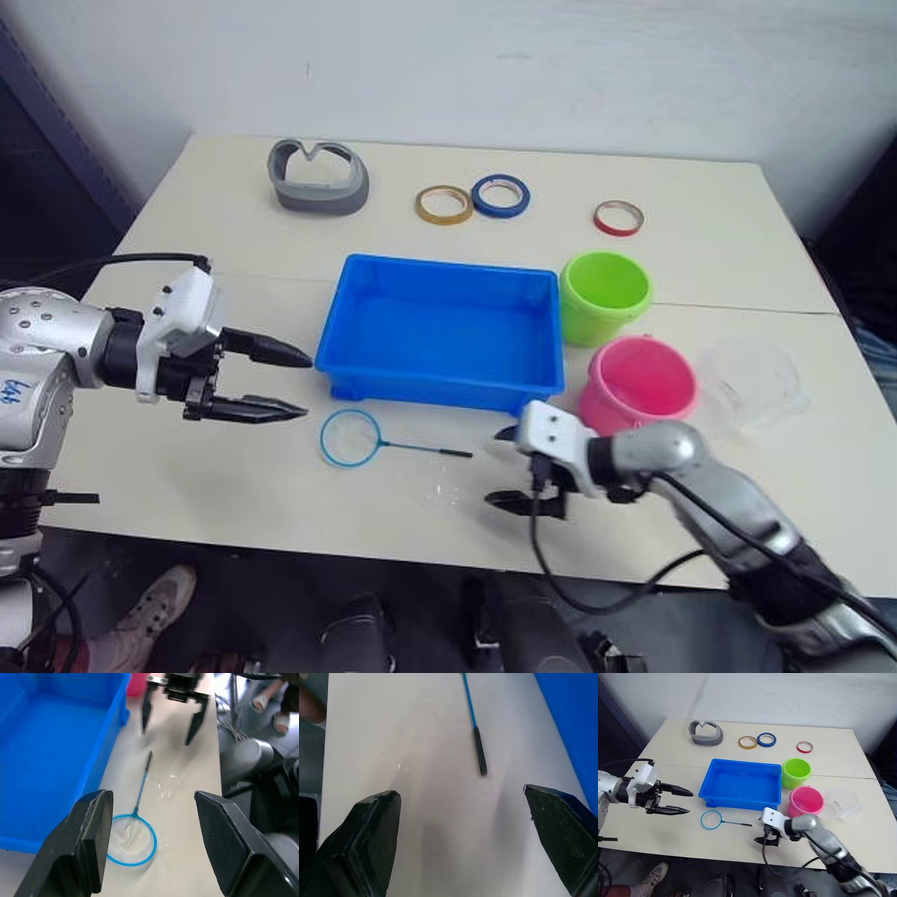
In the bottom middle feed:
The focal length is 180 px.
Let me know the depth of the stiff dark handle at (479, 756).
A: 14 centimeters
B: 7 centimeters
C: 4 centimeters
A

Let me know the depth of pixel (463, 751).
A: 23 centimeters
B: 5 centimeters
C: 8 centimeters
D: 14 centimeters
D

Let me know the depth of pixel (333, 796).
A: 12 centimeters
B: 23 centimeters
A

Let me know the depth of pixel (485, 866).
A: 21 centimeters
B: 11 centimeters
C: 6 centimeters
B

